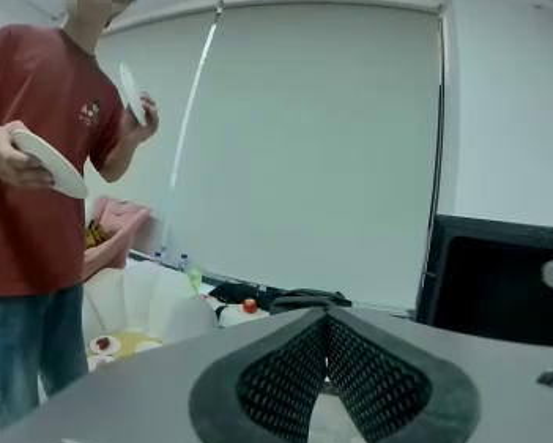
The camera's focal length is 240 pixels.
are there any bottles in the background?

yes, there are

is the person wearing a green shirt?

no, the person's shirt is red.

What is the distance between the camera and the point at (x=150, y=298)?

1.216m

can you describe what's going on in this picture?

someone in jeans stands at the left holding a white plate-like object in each hand, in a room with a large pale blind, a grey surface and a dark gripper up front.

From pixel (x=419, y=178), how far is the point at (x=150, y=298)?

1.573m

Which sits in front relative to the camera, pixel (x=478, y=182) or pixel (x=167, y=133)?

Pixel (x=478, y=182)

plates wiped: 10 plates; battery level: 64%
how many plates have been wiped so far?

10 plates

